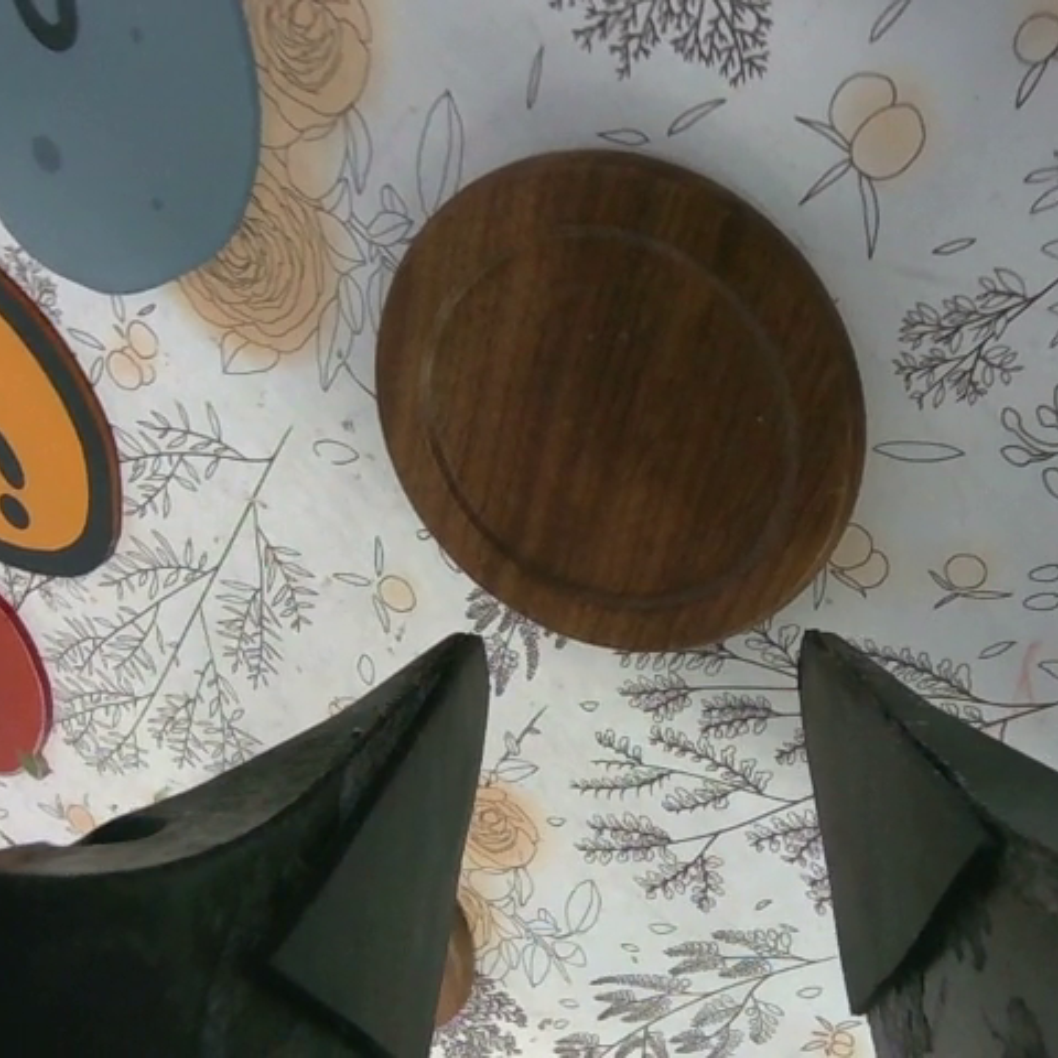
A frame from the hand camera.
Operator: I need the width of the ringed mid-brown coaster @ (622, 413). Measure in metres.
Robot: approximately 0.089 metres
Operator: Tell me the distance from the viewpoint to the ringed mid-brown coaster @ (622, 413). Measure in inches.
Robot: approximately 6.4 inches
